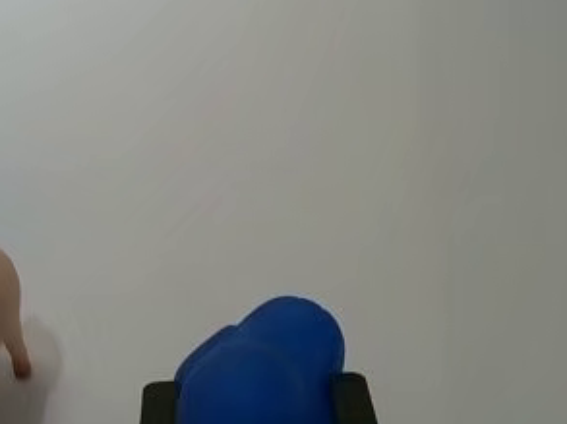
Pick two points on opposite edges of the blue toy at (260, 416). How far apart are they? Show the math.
True size ≈ 3.3 cm
Opposite edges: (177, 416), (331, 416)
Apparent size = 331 - 177 = 154 px
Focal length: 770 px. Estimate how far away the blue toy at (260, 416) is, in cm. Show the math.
Distance = focal length × true size / apparent size = 770 × 3.3 / 154 = 16.5 cm
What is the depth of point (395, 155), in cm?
27.8
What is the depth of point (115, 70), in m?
0.314
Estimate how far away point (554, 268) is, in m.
0.241
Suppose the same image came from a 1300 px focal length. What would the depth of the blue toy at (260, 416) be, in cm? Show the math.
Distance = focal length × true size / apparent size = 1300 × 3.3 / 154 = 27.9 cm
